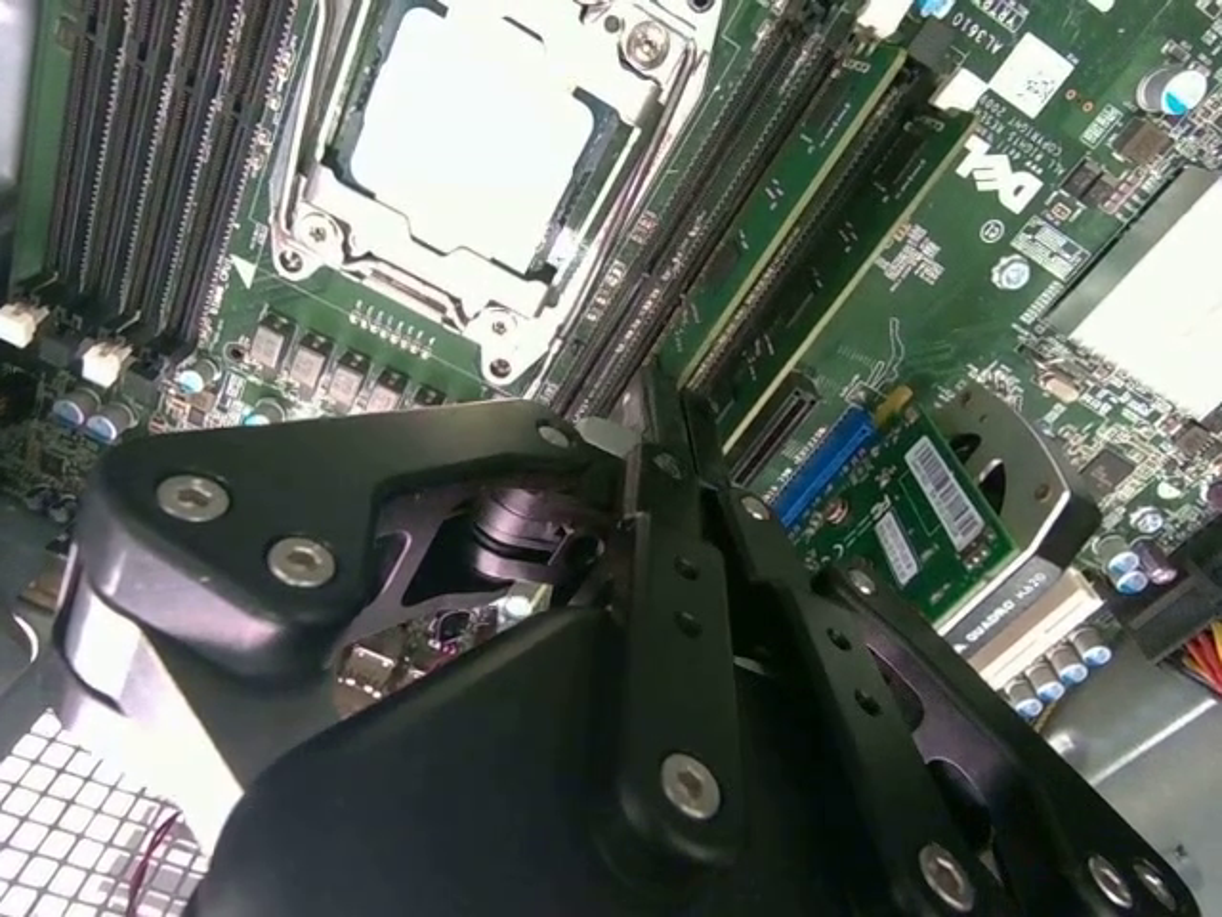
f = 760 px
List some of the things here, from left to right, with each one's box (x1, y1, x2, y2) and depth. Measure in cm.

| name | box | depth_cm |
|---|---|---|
| green computer motherboard | [0, 0, 1222, 548] | 15.7 |
| green RAM module | [11, 0, 76, 277] | 16.6 |

